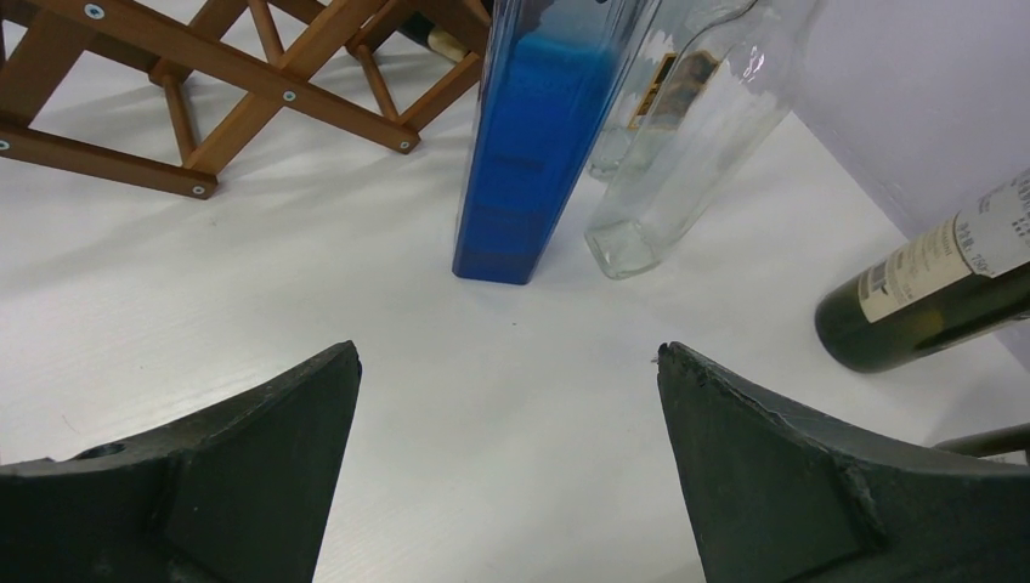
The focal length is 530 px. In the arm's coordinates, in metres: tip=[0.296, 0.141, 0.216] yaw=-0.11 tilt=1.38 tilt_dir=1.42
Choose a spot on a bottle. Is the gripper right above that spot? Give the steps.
Bottle: at (945, 290)
Where the gripper would land: (443, 471)
Error right in the image ≈ 0.295 m
Error up in the image ≈ 0.098 m
Image right, in the arm's axes = (cos(yaw), sin(yaw)) = (cos(-0.11), sin(-0.11)) = (0.994, -0.110)
Image up, in the arm's axes = (-sin(yaw), cos(yaw)) = (0.110, 0.994)
Move = error right * image right + error up * image up = 0.295 * (0.994, -0.110) + 0.098 * (0.110, 0.994) = (0.304, 0.065) m
Target = tip + move = (0.296, 0.141) + (0.304, 0.065) = (0.600, 0.206) m
Length of the move = sqrt(0.304^2 + 0.065^2) = 0.311 m
Lined up (within 0.02 m)? 0.311 >= 0.02, so no
